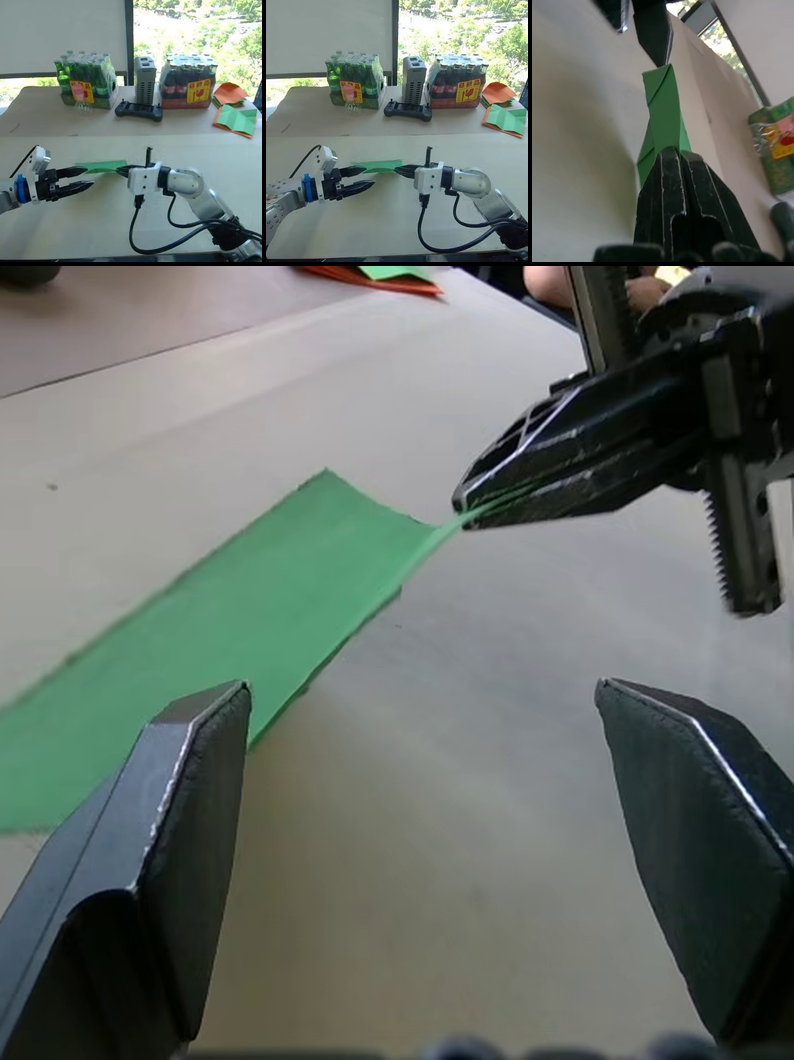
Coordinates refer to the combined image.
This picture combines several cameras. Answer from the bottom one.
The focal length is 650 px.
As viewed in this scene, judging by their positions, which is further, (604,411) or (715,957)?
(604,411)

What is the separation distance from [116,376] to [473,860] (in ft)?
0.988

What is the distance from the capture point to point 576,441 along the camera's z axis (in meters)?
0.152

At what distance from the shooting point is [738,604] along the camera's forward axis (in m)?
0.179

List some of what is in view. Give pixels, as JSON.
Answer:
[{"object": "strip", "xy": [227, 647]}]

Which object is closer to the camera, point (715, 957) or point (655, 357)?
point (715, 957)

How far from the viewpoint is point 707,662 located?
0.326m

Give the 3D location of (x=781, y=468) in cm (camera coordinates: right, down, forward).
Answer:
(9.9, -5.0, 16.9)

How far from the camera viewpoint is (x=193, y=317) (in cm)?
40.9

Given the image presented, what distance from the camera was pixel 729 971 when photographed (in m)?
0.067

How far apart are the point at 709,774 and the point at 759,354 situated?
13.1cm

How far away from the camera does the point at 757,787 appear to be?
0.221 ft

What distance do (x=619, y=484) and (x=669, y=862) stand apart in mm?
106

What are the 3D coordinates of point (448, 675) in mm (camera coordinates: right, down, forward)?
(21, 5, 261)

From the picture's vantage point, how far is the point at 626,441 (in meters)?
0.159

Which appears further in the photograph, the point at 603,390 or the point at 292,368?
the point at 292,368

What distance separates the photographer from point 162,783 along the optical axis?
66 millimetres
